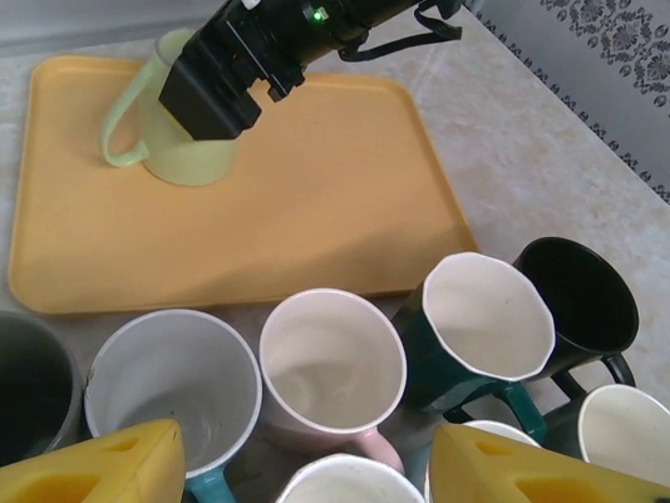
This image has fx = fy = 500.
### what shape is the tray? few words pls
rectangle with rounded corners

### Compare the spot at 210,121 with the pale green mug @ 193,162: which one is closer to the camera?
the spot at 210,121

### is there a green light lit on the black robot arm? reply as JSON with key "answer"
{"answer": "yes"}

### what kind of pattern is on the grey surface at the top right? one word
floral

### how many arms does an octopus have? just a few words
eight arms

